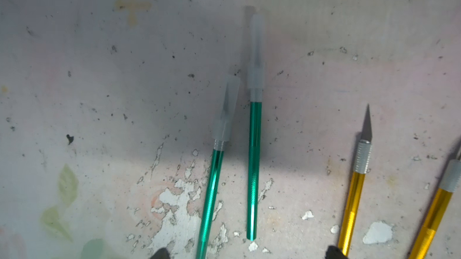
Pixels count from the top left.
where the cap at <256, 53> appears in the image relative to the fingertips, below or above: Above.
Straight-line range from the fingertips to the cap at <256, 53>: 10.7cm.
